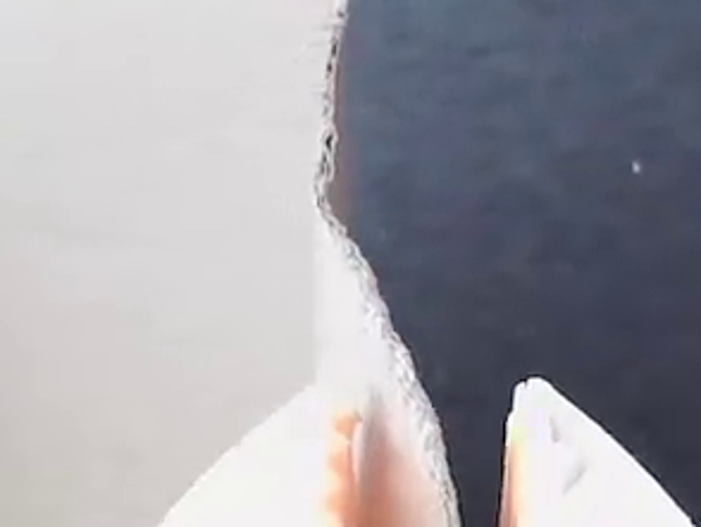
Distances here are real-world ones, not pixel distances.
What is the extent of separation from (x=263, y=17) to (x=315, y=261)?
0.109 ft

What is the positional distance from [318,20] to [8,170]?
5.7 centimetres

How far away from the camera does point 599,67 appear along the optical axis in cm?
29.2

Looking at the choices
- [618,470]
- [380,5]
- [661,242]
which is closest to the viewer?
[618,470]

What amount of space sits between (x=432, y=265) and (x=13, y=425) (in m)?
0.122

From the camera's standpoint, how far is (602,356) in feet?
0.928

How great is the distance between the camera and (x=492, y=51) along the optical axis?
302 millimetres

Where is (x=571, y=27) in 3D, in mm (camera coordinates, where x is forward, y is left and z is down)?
(296, -50, -54)

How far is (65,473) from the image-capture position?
20.4 cm

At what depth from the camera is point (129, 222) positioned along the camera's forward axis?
0.189 m

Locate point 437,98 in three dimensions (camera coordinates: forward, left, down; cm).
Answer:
(30.6, -2.0, -3.8)

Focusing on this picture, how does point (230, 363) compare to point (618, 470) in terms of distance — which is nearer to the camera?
point (618, 470)

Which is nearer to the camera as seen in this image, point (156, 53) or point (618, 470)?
point (618, 470)

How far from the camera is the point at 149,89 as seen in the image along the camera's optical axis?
0.598 ft

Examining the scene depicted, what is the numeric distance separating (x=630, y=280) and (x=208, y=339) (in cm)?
12.5

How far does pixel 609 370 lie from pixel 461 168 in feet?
0.191

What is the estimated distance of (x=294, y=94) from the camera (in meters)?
0.174

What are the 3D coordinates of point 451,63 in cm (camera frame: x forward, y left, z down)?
(30.5, -2.4, -4.7)

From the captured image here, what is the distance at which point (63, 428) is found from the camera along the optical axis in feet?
0.663

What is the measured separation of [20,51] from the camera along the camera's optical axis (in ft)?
0.621

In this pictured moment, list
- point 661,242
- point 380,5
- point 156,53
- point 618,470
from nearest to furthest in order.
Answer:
point 618,470
point 156,53
point 661,242
point 380,5

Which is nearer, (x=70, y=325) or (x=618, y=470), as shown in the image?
(x=618, y=470)

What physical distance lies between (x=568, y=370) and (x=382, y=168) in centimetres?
6.5
